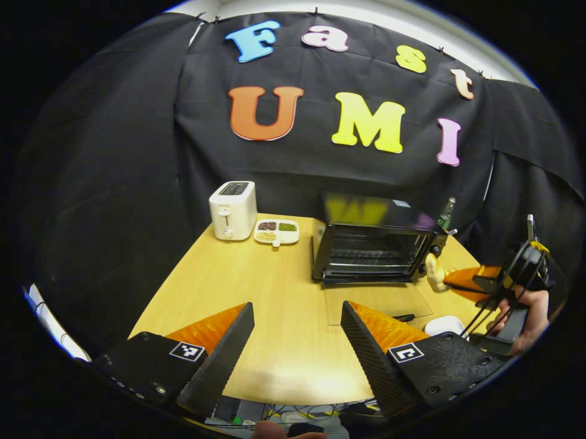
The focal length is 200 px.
Operator: The divided snack dish seen at column 276, row 231 is how far from the camera?
Robot: Maybe 655 mm.
Operator: The spot at pixel column 387, row 200 is how far from the camera?
Robot: Maybe 537 mm.
Operator: The spot at pixel column 202, row 302 is how far from the camera?
Robot: Maybe 366 mm.
Operator: The white toaster seen at column 232, row 210 is how far from the camera?
Robot: Maybe 538 mm.
Operator: The spot at pixel column 154, row 336 is how far from the camera?
Robot: Maybe 65 mm.
